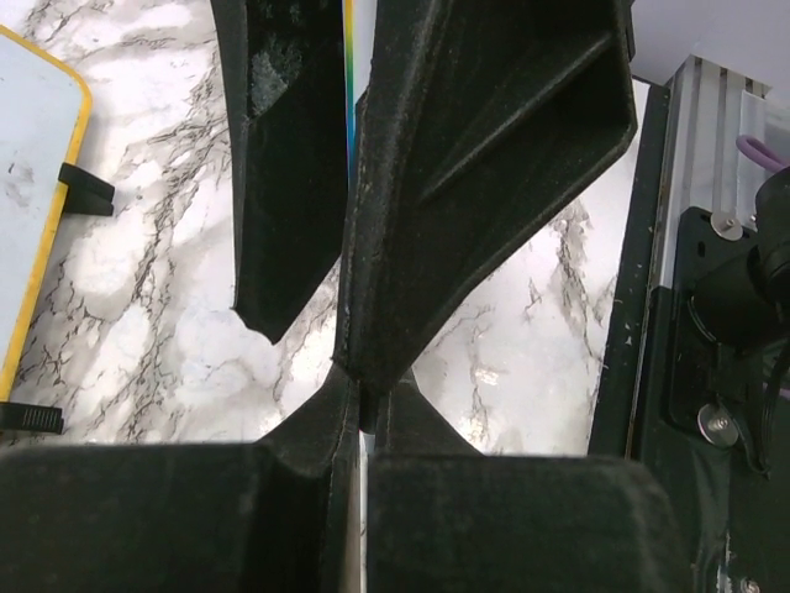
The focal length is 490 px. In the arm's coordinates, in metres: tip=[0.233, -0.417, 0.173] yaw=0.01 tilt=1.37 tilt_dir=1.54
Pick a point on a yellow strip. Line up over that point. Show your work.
Yellow strip: pixel (33, 283)
Going straight down, the gripper lands at: (377, 363)
Offset right in the image ≈ -0.176 m
Offset up in the image ≈ 0.080 m
Image right, in the arm's axes = (cos(yaw), sin(yaw)) = (cos(0.01), sin(0.01)) = (1.000, 0.010)
Image up, in the arm's axes = (-sin(yaw), cos(yaw)) = (-0.010, 1.000)
Move = offset right × image right + offset up × image up = -0.176 × (1.000, 0.010) + 0.080 × (-0.010, 1.000) = (-0.177, 0.078) m
Goal = tip + move = (0.233, -0.417) + (-0.177, 0.078) = (0.056, -0.339) m
Distance to move = √((-0.177)² + 0.078²) = 0.193 m
Lined up already (within 0.02 m)? 0.193 ≥ 0.02, so no
